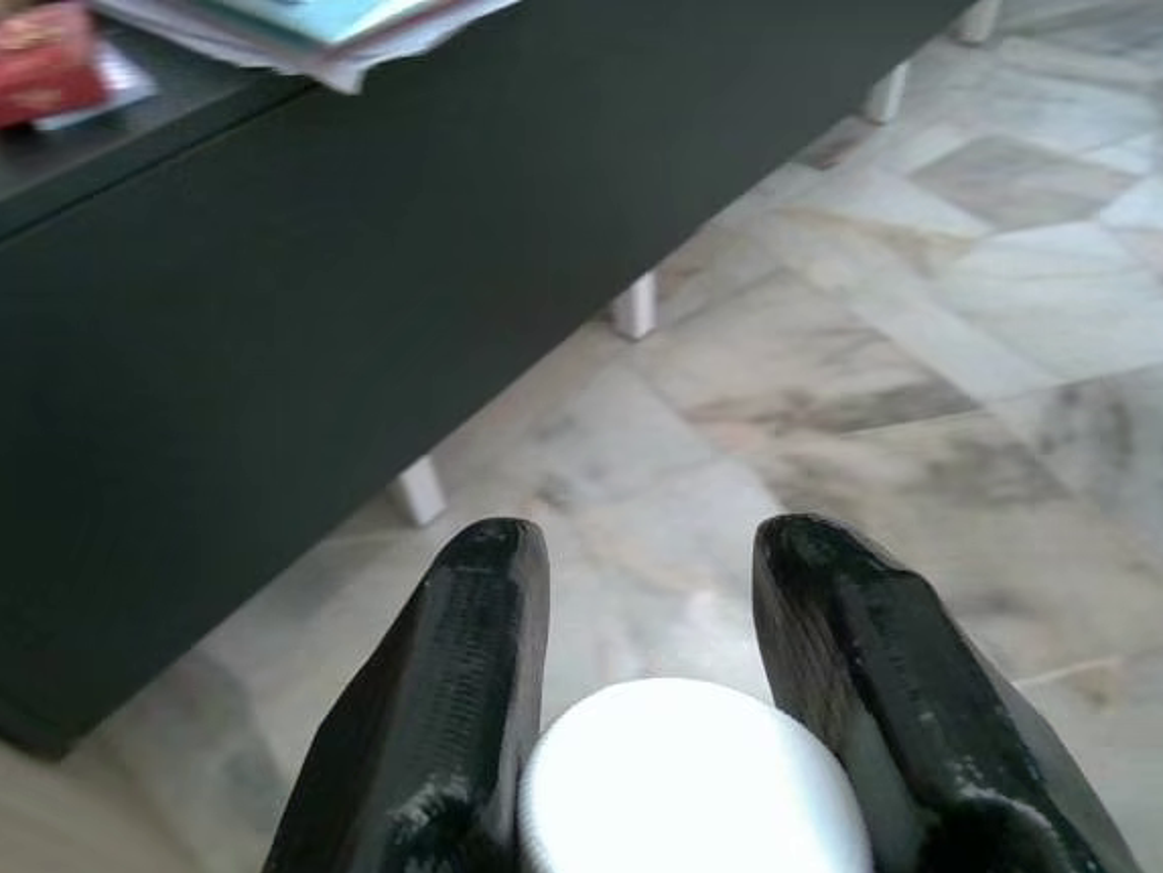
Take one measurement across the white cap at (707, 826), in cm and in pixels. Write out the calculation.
True size ≈ 2.6 cm
Endpoints: (520, 826), (863, 826)
Size in the image = 863 - 520 = 343 px
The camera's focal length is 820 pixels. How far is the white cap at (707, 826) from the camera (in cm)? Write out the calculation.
Depth = focal length × true size / size in the image = 820 × 2.6 / 343 = 6.2 cm
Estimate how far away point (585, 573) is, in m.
0.89
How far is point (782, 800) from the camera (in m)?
0.06
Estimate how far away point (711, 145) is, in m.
0.81
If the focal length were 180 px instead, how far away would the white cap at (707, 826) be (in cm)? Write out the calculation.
Depth = focal length × true size / size in the image = 180 × 2.6 / 343 = 1.4 cm
